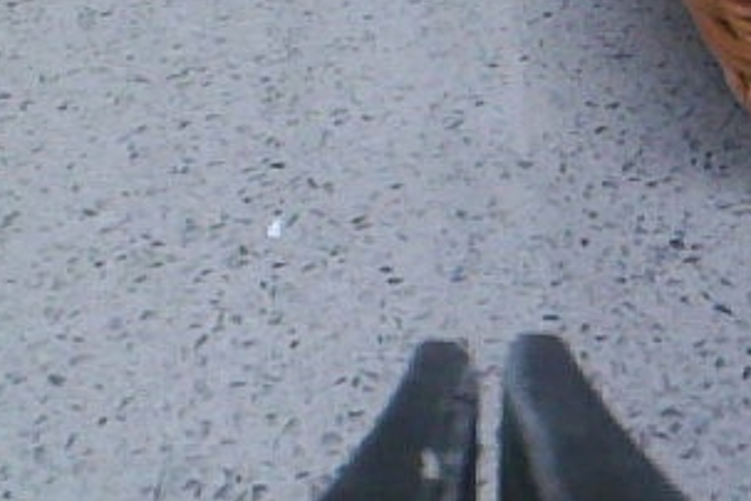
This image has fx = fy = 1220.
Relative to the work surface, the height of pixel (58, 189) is 0.0 cm.
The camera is 13.3 cm above the work surface.
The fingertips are 3.9 cm off the work surface.
